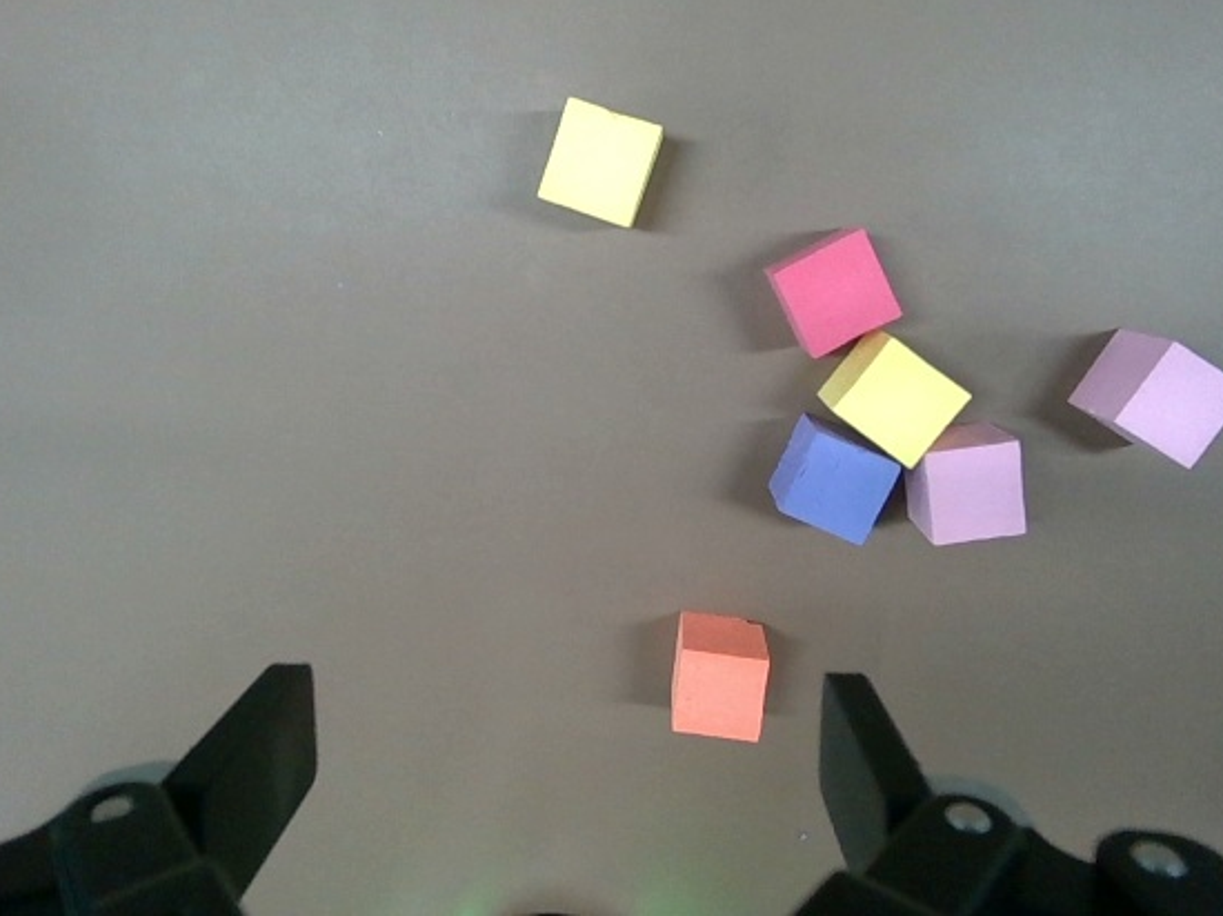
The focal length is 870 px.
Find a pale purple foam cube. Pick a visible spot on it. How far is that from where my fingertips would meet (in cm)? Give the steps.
Where the fingertips would meet: at (568, 717), depth: about 16.4 cm
Pale purple foam cube: at (1146, 387), depth: about 52.6 cm
Ahead = object depth - fingertip depth = 52.6 - 16.4 = 36.2 cm
Right of the fingertips: about 33.2 cm
Down from the fingertips: about -6.5 cm
Distance = sqrt(ahead^2 + right^2 + down^2) = sqrt(36.2^2 + 33.2^2 + (-6.5)^2) = 49.5 cm
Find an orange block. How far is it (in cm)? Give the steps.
Pixel: (721, 650)
Edge pixels: (713, 735), (727, 615)
Span in pixels = sqrt((727 - 713)^2 + (735 - 615)^2) = 121 px
Physical span: about 8.2 cm
Depth = focal length * physical span / span in pixels = 870 * 8.2 / 121 = 59.0 cm
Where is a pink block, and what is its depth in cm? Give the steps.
Pixel: (830, 287)
Edge pixels: (785, 315), (882, 269)
Span in pixels = sqrt((882 - 785)^2 + (315 - 269)^2) = 107 px
Physical span: about 6.4 cm
Depth = focal length * physical span / span in pixels = 870 * 6.4 / 107 = 52.0 cm
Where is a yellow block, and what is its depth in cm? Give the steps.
Pixel: (603, 150)
Edge pixels: (584, 211), (616, 114)
Span in pixels = sqrt((616 - 584)^2 + (211 - 114)^2) = 102 px
Physical span: about 6.0 cm
Depth = focal length * physical span / span in pixels = 870 * 6.0 / 102 = 51.2 cm
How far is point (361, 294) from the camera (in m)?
0.601
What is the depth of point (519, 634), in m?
0.646
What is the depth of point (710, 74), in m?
0.563
